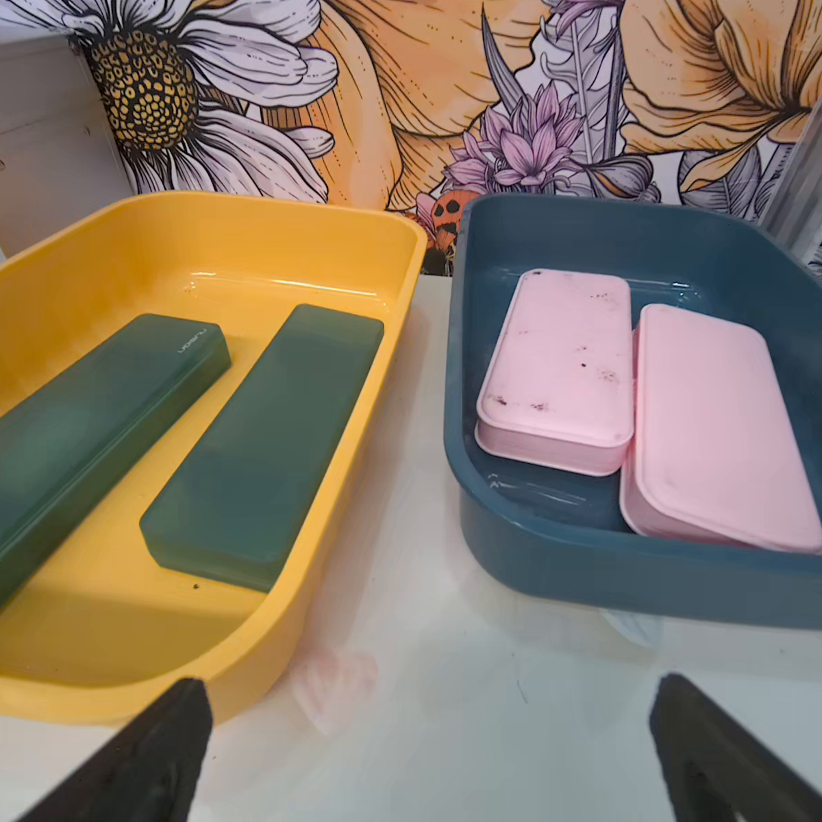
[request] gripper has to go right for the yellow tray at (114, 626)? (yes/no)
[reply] No.
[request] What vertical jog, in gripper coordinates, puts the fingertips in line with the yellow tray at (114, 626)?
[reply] 7.4 cm down.
